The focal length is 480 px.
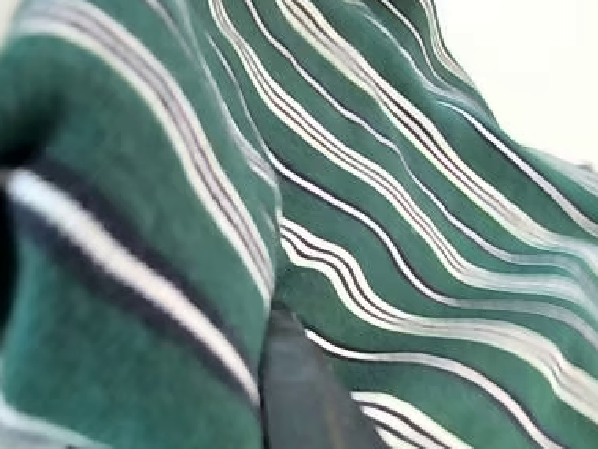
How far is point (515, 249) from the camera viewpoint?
0.187m

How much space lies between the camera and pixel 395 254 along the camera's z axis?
0.146 meters

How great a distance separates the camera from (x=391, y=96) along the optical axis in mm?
181

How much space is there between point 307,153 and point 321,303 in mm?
52

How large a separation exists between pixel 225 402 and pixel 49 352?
22 millimetres

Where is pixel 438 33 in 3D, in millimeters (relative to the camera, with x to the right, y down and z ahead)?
(57, -79, 216)

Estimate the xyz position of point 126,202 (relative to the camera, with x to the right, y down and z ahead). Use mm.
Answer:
(-21, -3, 57)

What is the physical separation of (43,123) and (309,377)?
48 millimetres

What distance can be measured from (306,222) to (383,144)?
0.054 metres

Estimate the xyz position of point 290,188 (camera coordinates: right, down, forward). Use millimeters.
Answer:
(-3, -10, 136)

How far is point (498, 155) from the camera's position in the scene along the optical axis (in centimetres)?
20.4

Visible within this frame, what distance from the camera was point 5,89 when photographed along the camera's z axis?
5.7cm

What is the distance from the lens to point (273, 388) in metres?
0.062

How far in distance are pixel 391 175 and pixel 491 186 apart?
0.056m

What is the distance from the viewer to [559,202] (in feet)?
0.708

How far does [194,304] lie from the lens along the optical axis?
6.0 centimetres

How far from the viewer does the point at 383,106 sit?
0.178 metres
